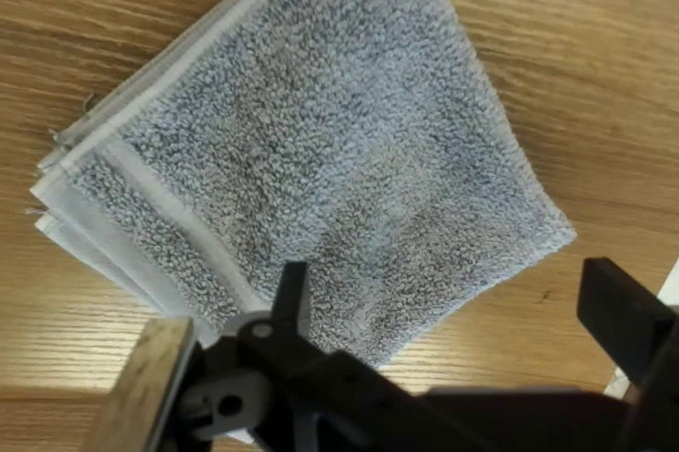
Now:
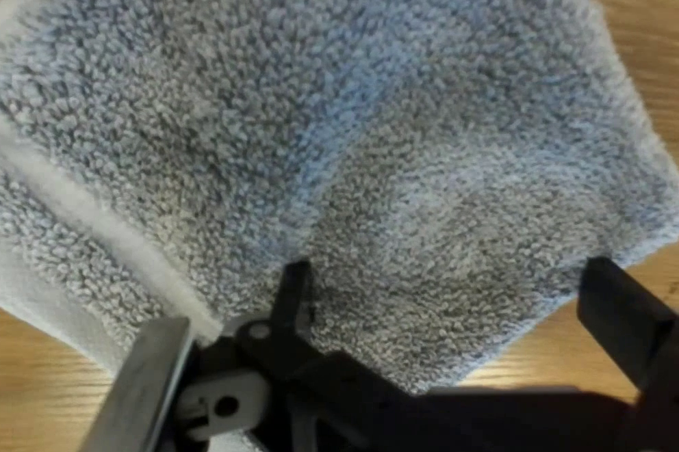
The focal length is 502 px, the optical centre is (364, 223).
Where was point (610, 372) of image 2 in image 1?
[501, 351]
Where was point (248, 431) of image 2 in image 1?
on the gripper
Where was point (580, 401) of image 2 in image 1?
on the gripper
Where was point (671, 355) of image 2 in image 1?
on the gripper
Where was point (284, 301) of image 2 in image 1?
on the gripper
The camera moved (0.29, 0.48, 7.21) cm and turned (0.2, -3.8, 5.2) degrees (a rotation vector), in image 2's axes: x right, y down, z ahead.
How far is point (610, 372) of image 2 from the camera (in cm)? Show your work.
In image 1: (501, 351)
Lens distortion: small
Without the rotation = (501, 351) rotated by (-0.2, 3.8, -5.2) degrees = (549, 341)
Parallax in x = 549 − 610 = -61 px
Pixels from centre = 549 − 364 = 185 px
Depth = (focal length × move right − pixels from centre × move ahead) ÷ parallax = (502 × 0.29 − 185 × 7.21) ÷ (-61) = (145.58 − 1333.85) ÷ (-61) = -1188.27 ÷ (-61) = 19.5 cm
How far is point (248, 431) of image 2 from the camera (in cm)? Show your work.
In image 1: it moves with the camera, so can't triangulate
Depth by eye ≈ 11.5 cm
